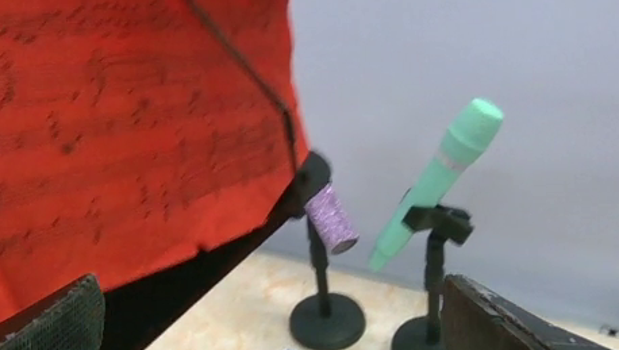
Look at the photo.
Let me check the distance from the point at [618, 268] to the point at [527, 37].
(A) 0.496 m
(B) 0.337 m
Answer:
(B) 0.337 m
Seen from the camera, which is farther off, the point at [618, 268] or the point at [571, 345]?
(A) the point at [618, 268]
(B) the point at [571, 345]
Answer:
(A) the point at [618, 268]
In this picture, how far from the camera is the point at [168, 152]?
(A) 0.251 m
(B) 0.391 m
Answer:
(A) 0.251 m
Camera-to-point at [522, 284] range?
(A) 0.437 m
(B) 0.873 m
Answer:
(B) 0.873 m
